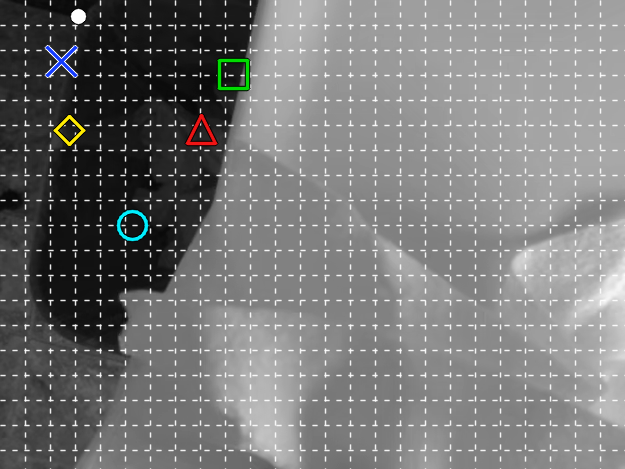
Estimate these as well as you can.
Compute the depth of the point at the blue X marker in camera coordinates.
Along the camera's viewing axis, the point at the blue X marker is 0.994 m out.
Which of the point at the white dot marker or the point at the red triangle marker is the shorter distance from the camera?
In the comparison between the point at the white dot marker and the point at the red triangle marker, the closer to the camera is the point at the red triangle marker.
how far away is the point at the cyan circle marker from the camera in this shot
The point at the cyan circle marker appears at a camera distance of 0.803 m.
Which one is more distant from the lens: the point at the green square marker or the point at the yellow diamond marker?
Of the pair the point at the green square marker and the point at the yellow diamond marker, the one farther out is the point at the green square marker.
